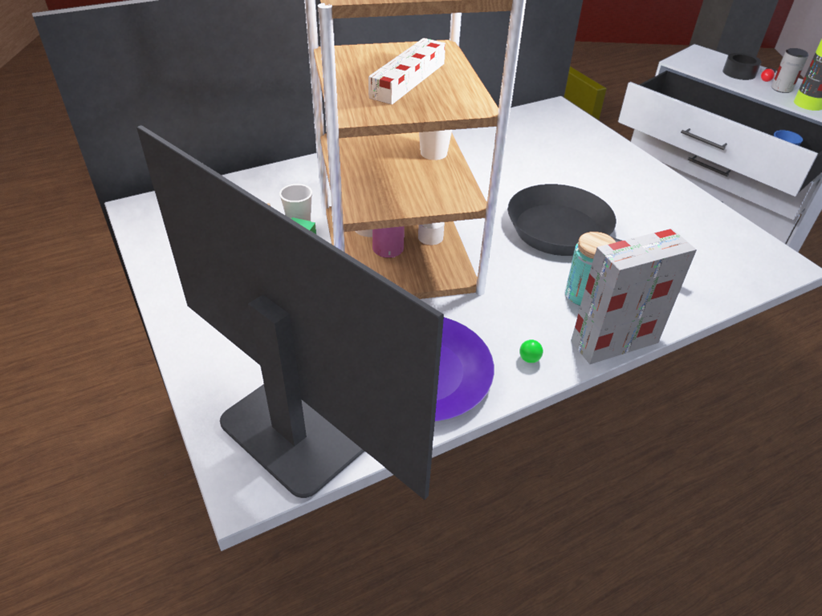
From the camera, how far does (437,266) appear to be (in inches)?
52.93

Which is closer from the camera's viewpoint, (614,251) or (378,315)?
(378,315)

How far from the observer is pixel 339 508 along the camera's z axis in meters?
1.812

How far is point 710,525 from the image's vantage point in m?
1.806

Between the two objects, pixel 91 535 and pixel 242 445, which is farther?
pixel 91 535

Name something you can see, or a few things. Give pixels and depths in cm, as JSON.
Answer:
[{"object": "pan", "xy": [559, 216], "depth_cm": 150.9}, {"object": "cup", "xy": [300, 206], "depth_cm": 138.6}]

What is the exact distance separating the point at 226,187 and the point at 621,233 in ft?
3.205

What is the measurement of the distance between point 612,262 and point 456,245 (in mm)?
426

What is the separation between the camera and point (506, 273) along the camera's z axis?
1.363 metres

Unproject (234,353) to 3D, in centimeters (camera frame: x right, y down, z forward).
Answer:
(-31.8, 8.2, 117.7)

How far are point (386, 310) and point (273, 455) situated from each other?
43.5 cm

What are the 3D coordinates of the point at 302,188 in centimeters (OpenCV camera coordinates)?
(-23.7, -26.0, 142.6)

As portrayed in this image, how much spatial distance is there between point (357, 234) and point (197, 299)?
0.445 meters

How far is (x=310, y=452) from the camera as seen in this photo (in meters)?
1.016

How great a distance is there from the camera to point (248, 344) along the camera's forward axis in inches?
39.85

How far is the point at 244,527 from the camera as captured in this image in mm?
933

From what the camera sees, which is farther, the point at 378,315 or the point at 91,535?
the point at 91,535

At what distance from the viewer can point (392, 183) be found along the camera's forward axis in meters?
1.236
